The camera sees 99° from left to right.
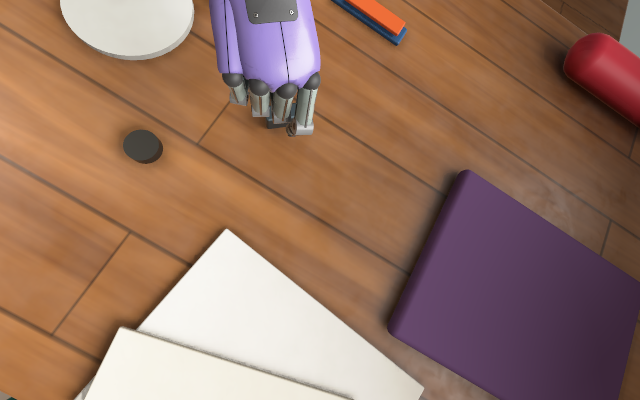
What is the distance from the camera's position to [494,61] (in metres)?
0.43

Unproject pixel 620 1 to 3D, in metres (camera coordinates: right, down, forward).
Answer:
(1.013, -0.669, 0.925)

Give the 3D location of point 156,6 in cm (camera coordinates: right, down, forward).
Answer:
(-20.0, -23.7, 33.5)

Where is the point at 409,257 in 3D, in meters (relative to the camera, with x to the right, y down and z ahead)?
(0.116, 0.074, 0.355)

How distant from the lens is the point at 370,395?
0.31 m

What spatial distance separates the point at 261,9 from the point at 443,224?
0.991 feet

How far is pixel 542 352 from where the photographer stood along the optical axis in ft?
1.13

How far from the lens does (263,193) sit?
1.094 ft

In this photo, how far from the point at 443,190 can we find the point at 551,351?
0.24m

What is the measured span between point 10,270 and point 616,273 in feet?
2.41

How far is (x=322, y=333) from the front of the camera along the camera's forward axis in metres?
0.31

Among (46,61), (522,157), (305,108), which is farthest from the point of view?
(522,157)

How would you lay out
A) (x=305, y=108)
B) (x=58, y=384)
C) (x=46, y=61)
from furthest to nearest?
1. (x=46, y=61)
2. (x=58, y=384)
3. (x=305, y=108)

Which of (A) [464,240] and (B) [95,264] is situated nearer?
(B) [95,264]

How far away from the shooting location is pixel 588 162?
43.7cm

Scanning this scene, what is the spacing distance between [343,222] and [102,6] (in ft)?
1.26

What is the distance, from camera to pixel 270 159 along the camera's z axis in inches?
13.46

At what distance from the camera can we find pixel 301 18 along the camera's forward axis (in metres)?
0.19

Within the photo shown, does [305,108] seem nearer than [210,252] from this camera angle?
Yes

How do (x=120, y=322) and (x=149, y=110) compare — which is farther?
(x=149, y=110)

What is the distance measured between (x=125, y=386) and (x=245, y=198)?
0.22m

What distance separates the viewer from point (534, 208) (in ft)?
1.32

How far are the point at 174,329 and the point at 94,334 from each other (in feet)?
0.26
